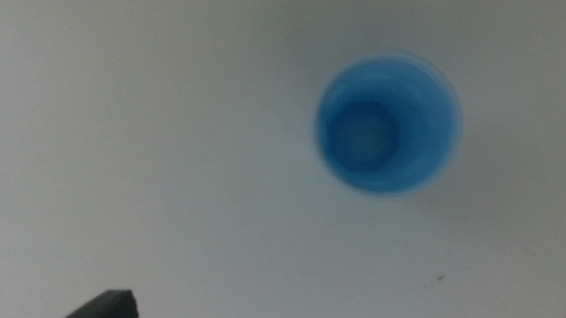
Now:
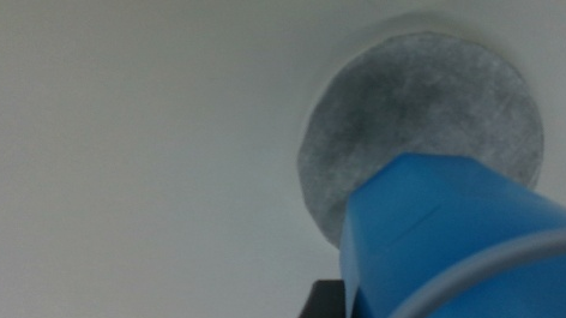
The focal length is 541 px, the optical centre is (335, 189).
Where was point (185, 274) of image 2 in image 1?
[518, 140]
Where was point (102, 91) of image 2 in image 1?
[489, 27]
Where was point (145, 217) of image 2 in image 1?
[501, 102]
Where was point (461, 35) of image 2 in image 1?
out of view
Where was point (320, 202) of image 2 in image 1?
out of view
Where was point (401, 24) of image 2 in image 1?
out of view
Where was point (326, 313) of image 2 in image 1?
on the gripper
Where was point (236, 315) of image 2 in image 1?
[546, 170]
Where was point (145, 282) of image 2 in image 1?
[494, 144]
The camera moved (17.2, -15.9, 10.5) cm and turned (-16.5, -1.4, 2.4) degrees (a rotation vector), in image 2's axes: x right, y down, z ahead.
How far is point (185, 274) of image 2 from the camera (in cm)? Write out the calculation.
Same point in image 1: (518, 140)
Lens distortion: small
With the camera's turn undone = (518, 140) rotated by (16.5, 1.4, -2.4) degrees = (541, -36)
Parallax in x = 541 - 185 = 356 px
Pixels from centre = 541 - 335 = 206 px
Depth = (focal length * move right - pixels from centre * move ahead) / parallax = (541 * 17.2 - 206 * 10.5) / 356 = (9305.2 - 2163) / 356 = 7142.2 / 356 = 20.1 cm
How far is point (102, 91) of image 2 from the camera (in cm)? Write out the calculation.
Same point in image 1: (489, 27)
Lens distortion: small
With the camera's turn undone = (489, 27) rotated by (16.5, 1.4, -2.4) degrees = (516, -175)
Parallax in x = 516 - 102 = 414 px
Pixels from centre = 516 - 335 = 181 px
Depth = (focal length * move right - pixels from centre * move ahead) / parallax = (541 * 17.2 - 181 * 10.5) / 414 = (9305.2 - 1900.5) / 414 = 7404.7 / 414 = 17.9 cm
